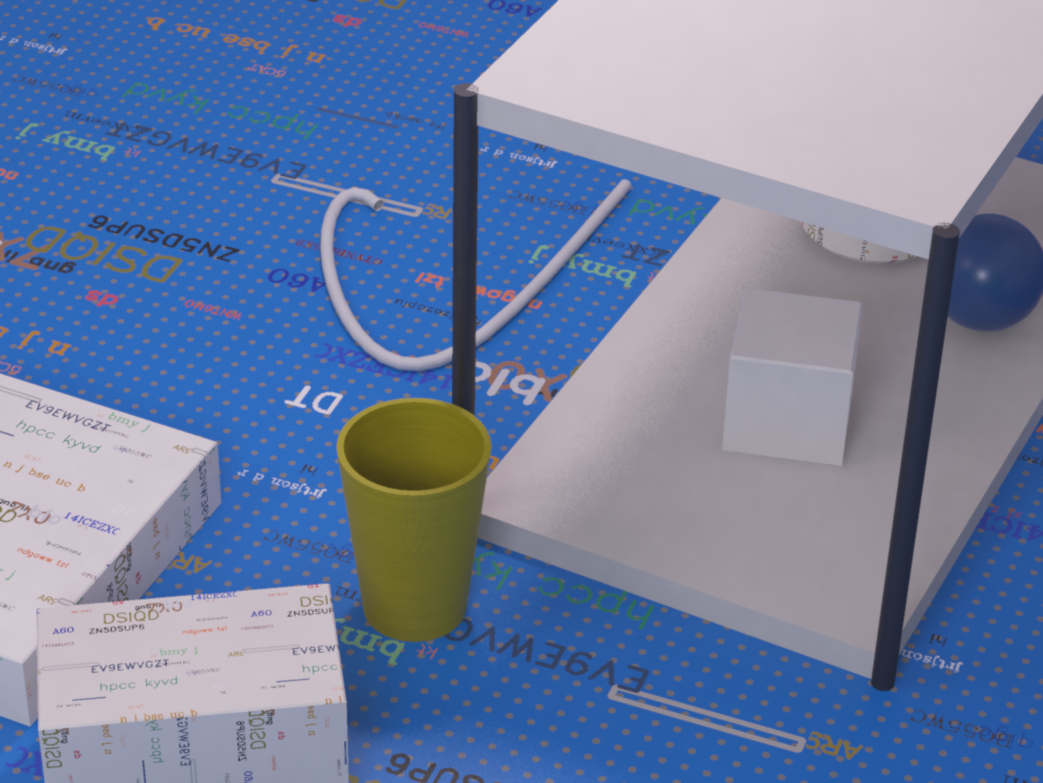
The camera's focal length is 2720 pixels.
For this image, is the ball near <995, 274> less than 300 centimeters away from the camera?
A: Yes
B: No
A
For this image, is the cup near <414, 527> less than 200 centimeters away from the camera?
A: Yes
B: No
A
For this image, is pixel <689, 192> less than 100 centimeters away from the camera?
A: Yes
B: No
B
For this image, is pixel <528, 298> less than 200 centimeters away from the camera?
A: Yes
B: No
A
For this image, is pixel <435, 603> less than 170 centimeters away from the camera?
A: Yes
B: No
A
